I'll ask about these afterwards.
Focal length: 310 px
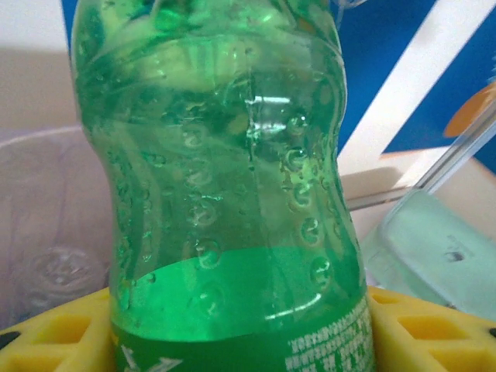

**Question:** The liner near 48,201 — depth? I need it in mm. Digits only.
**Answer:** 224

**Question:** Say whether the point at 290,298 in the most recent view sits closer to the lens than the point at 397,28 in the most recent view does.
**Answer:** yes

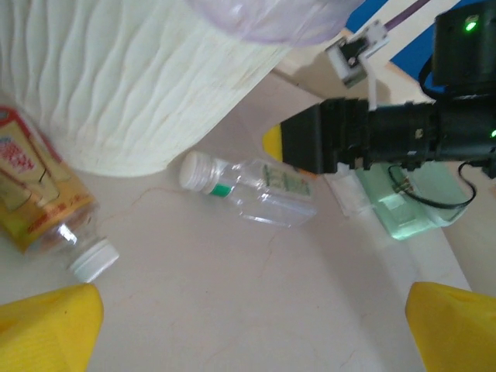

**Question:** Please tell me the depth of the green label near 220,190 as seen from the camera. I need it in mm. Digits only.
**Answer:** 317

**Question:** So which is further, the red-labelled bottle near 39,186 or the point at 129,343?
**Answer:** point at 129,343

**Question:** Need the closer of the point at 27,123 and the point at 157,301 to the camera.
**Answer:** point at 27,123

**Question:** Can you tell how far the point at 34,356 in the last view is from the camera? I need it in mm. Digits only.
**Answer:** 67

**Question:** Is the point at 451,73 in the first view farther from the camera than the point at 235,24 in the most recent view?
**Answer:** yes

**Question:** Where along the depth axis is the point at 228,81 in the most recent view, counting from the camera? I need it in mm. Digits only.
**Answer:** 204

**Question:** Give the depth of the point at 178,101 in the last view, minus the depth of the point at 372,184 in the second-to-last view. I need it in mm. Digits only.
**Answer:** -512

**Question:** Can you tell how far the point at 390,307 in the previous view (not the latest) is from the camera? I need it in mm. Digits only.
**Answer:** 73

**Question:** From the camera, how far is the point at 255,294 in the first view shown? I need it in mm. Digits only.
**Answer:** 61

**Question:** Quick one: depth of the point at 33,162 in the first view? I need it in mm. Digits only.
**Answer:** 199

